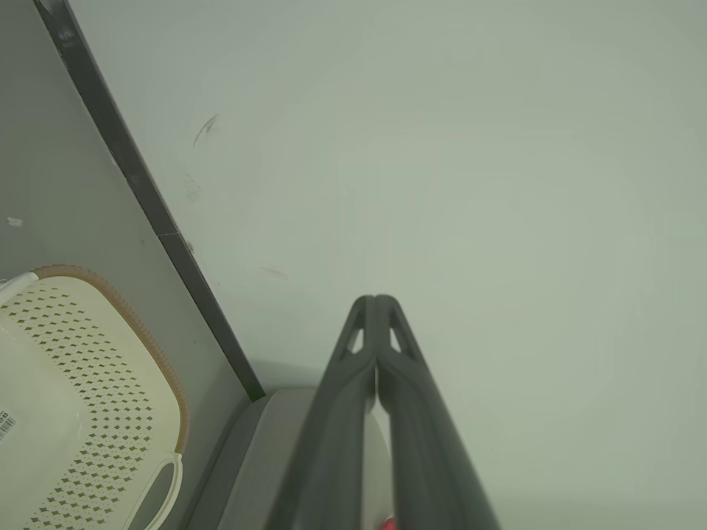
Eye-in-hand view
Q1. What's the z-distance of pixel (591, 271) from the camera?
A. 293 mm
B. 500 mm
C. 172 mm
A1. B

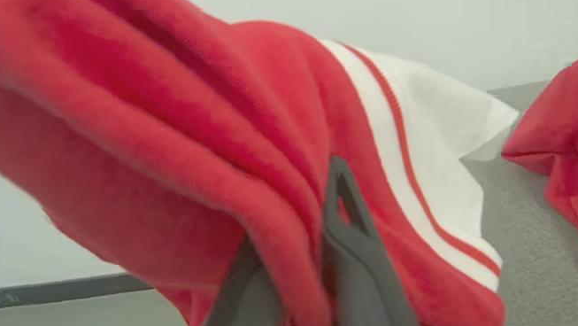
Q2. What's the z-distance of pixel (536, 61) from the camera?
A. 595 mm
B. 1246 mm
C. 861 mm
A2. A

